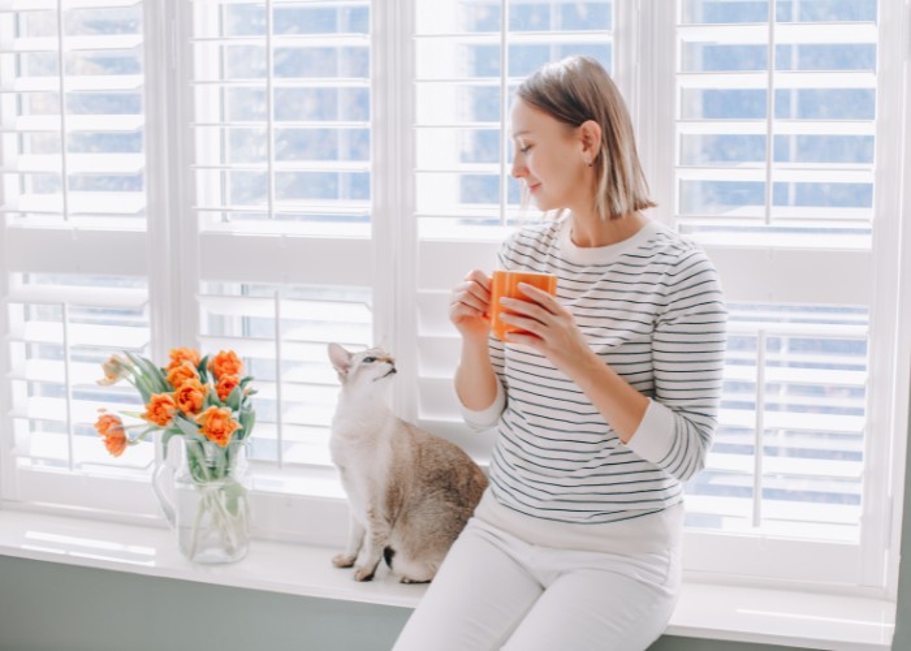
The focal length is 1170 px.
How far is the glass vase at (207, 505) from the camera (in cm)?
208.6
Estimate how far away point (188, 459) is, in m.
2.059
